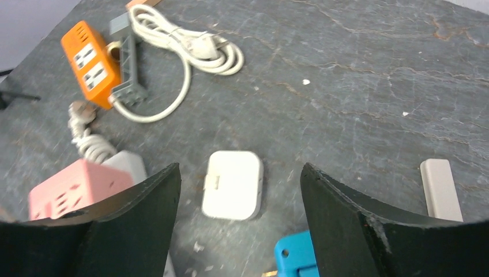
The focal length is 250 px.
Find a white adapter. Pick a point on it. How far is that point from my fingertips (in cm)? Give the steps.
Where the fingertips would meet: at (240, 167), depth ~ 15.0 cm
White adapter: at (231, 201), depth ~ 23.3 cm
Ahead = object depth - fingertip depth = 23.3 - 15.0 = 8.3 cm
Right of the fingertips ~ -0.9 cm
Down from the fingertips ~ 4.1 cm
Total distance = sqrt(ahead**2 + right**2 + down**2) = sqrt(8.3**2 + (-0.9)**2 + 4.1**2) = 9.3 cm
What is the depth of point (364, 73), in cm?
25.0
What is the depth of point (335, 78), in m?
0.26
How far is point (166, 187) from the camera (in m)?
0.12
